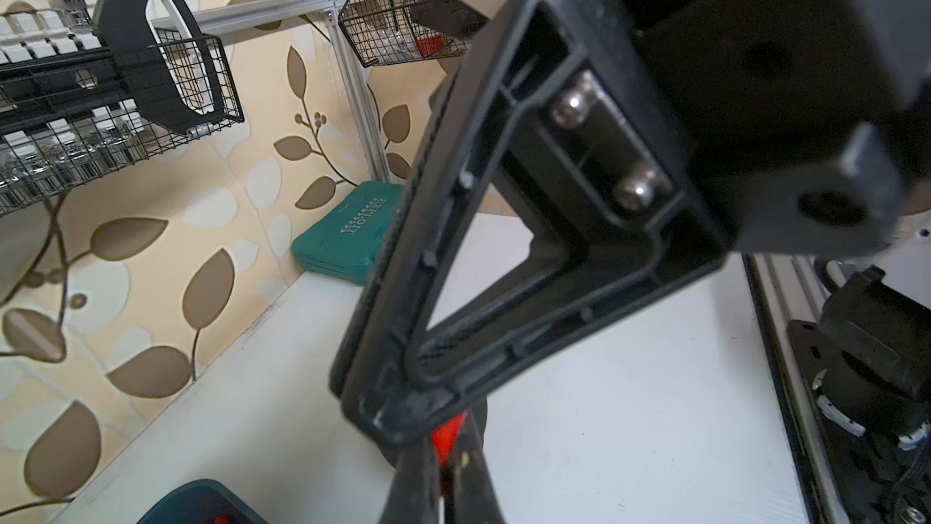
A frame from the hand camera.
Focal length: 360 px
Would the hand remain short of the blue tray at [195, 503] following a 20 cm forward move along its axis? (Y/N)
N

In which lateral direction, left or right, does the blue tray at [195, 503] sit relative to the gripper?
My answer: left.

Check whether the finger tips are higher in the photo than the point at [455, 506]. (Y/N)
Y.

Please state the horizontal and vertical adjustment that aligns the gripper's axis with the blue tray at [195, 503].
Move the gripper 24.2 cm left and 30.3 cm down.

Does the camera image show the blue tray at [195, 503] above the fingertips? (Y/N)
N.

